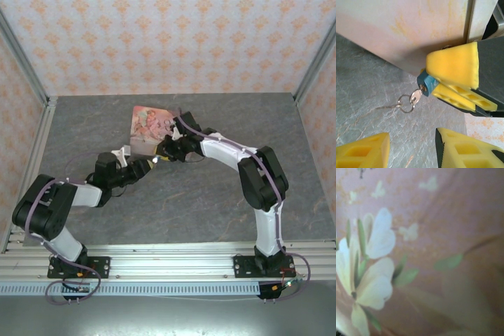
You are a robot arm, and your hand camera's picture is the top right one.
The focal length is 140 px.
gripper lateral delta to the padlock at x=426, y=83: right by 1.0 centimetres
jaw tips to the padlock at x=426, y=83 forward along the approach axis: 2.4 centimetres
